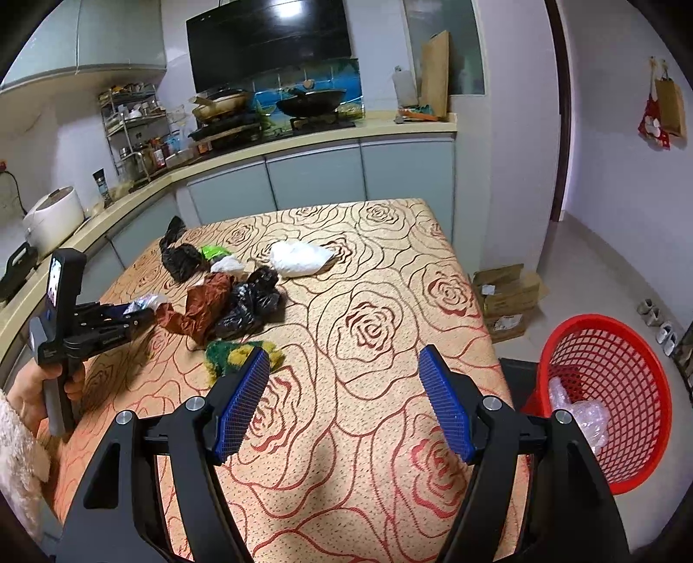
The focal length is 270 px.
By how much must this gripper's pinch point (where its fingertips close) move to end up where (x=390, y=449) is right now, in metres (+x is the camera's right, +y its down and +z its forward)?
(0.030, 0.076, 0.027)

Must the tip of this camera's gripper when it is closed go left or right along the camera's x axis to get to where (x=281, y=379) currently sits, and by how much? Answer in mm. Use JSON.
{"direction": "left", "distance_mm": 55}

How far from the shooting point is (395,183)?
3.228 ft

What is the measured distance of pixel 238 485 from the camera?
14.0cm

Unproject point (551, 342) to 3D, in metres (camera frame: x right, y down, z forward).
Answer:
(0.200, 0.056, 0.195)

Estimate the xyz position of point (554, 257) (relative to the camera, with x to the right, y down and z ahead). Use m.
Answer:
(1.359, -0.179, 1.323)

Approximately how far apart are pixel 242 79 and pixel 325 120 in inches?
24.04

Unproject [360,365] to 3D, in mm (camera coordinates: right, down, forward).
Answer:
(14, 68, 217)

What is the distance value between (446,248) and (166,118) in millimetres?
1708

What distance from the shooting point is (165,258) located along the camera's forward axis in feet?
1.11

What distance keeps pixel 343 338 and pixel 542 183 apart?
940 mm

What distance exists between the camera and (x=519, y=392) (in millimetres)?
320

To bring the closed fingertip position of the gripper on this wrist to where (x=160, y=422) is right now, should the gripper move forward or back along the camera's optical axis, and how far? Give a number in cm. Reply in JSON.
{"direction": "back", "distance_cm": 6.3}

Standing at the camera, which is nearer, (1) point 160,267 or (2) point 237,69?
(1) point 160,267

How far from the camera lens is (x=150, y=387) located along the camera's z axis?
21.3cm

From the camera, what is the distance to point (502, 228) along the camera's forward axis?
2.701ft

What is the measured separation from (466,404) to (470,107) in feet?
3.17

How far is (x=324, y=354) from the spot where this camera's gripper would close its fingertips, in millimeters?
107

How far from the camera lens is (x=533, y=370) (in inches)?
13.48

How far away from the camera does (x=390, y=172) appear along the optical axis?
3.140 feet

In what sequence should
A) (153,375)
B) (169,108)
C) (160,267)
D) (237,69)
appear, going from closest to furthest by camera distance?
1. (153,375)
2. (160,267)
3. (237,69)
4. (169,108)

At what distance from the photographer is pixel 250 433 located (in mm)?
176

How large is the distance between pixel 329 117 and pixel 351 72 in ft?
1.30

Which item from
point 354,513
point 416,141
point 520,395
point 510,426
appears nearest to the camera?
point 510,426

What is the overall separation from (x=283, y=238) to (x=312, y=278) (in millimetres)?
134

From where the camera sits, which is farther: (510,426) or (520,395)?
(520,395)

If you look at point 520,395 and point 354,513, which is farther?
point 520,395
